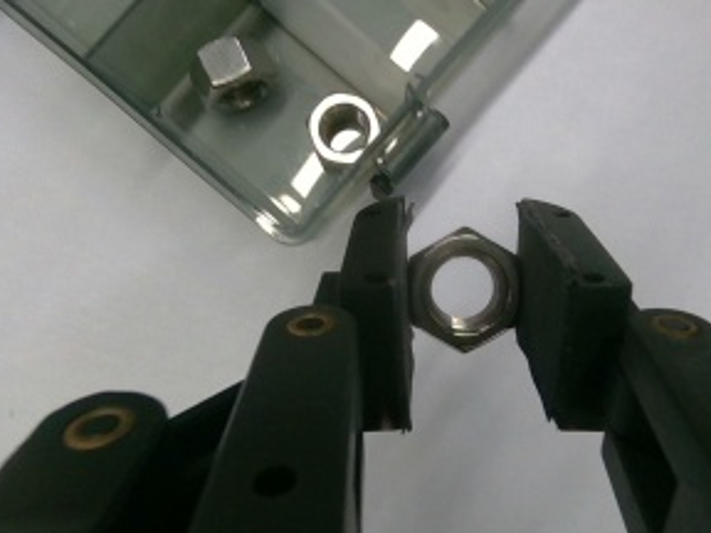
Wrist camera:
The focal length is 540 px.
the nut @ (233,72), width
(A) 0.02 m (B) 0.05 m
(A) 0.02 m
